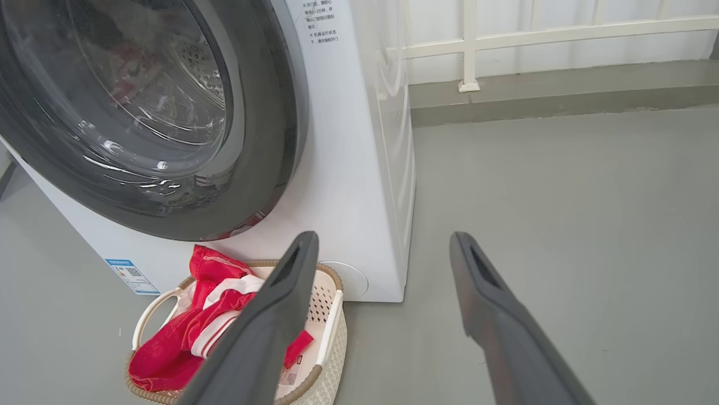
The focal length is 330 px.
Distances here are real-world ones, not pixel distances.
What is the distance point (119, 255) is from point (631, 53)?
70.48 inches

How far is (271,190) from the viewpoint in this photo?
1.463ft

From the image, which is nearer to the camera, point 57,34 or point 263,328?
point 263,328

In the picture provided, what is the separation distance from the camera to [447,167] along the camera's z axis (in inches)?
41.04

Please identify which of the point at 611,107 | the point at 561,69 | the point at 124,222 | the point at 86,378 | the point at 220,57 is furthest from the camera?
the point at 561,69

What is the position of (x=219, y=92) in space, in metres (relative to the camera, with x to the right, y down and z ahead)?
(-0.184, -0.144, 0.444)

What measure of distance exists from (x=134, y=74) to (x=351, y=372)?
561 mm

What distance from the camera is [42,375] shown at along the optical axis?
68.3 centimetres

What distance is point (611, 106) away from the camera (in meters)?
1.113

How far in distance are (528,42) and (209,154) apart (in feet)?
3.966

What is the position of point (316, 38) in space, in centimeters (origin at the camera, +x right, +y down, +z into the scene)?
(-4.7, -17.8, 36.7)

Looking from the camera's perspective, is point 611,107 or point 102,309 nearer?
point 102,309

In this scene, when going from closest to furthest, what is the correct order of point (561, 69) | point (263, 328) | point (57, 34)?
point (263, 328) < point (57, 34) < point (561, 69)

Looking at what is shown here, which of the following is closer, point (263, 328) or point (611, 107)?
point (263, 328)

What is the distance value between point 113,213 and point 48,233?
93.4cm

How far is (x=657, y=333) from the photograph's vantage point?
0.507 metres

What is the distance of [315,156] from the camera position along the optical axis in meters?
0.459

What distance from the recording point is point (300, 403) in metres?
0.415

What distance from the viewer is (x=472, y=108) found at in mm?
1227

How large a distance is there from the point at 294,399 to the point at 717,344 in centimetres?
65.5

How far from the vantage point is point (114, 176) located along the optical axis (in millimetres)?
517

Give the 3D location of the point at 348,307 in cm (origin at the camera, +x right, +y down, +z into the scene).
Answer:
(-2.5, 21.5, 66.8)

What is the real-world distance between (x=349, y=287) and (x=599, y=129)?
1.009 m
